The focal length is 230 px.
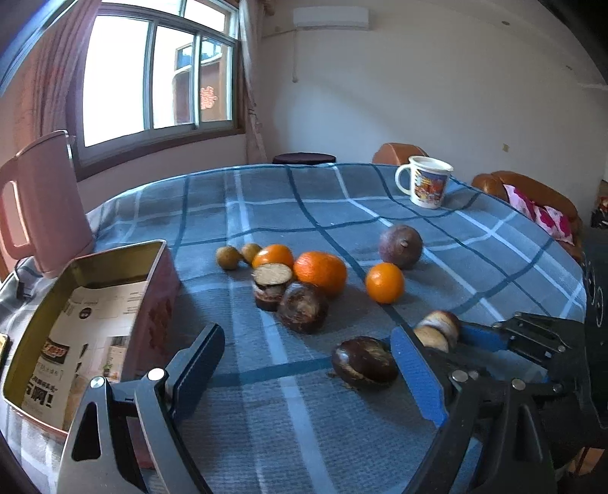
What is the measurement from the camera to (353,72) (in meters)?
1.791

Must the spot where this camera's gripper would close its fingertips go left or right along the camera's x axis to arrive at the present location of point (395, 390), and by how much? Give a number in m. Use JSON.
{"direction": "right", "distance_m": 0.059}

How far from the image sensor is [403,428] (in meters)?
0.105

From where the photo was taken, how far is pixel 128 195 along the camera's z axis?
352 millimetres

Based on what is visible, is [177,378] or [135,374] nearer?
[177,378]

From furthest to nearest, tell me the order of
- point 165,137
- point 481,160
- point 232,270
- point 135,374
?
point 481,160
point 165,137
point 232,270
point 135,374

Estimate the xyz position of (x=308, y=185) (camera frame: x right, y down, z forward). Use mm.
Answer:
(5, -149, 438)

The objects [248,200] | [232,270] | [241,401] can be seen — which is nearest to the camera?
[241,401]

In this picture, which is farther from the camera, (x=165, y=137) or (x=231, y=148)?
(x=231, y=148)

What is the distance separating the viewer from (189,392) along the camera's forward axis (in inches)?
2.68

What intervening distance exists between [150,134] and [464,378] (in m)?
1.660

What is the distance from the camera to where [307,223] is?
0.344m

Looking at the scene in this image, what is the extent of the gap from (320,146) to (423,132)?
1152 mm

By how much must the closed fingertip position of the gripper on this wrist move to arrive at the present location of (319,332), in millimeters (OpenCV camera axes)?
(11, 19, 43)

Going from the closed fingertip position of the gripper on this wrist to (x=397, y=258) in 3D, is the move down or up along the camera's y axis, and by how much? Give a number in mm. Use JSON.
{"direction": "up", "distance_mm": 39}

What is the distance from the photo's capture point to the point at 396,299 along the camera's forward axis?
192mm

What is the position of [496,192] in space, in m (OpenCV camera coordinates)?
(1.901, -0.691, 1.682)

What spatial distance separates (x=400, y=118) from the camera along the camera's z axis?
77.08 inches

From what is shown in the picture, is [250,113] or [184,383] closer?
[184,383]

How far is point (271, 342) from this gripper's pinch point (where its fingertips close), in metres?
0.048

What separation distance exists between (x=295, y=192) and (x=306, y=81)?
236.4cm

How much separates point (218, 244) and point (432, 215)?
380 mm

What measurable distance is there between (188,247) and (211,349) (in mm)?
225

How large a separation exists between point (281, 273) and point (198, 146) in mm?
1762

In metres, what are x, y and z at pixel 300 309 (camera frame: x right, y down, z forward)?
(-0.004, 0.034, 0.167)

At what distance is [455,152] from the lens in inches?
77.90

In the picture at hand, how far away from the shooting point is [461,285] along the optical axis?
0.704 ft
